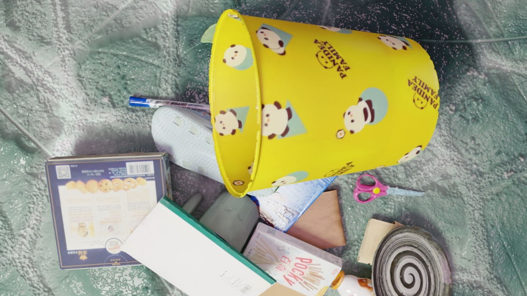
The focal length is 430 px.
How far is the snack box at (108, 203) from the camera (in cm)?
68.9
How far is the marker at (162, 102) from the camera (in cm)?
73.3
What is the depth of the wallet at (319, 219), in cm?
74.9
